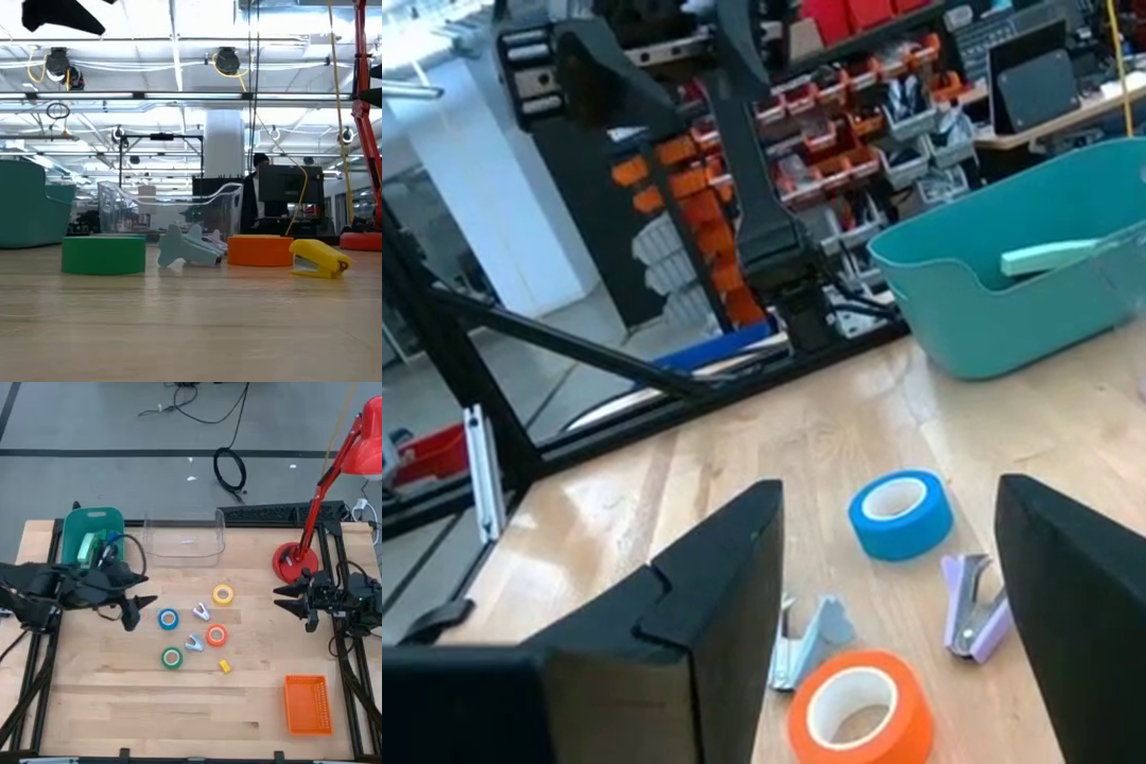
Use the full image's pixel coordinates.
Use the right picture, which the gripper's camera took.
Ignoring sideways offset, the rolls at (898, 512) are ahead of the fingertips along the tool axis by 30.2 cm.
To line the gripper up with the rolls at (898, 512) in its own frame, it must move 18.2 cm down.
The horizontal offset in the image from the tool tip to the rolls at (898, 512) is 3.8 cm to the right.
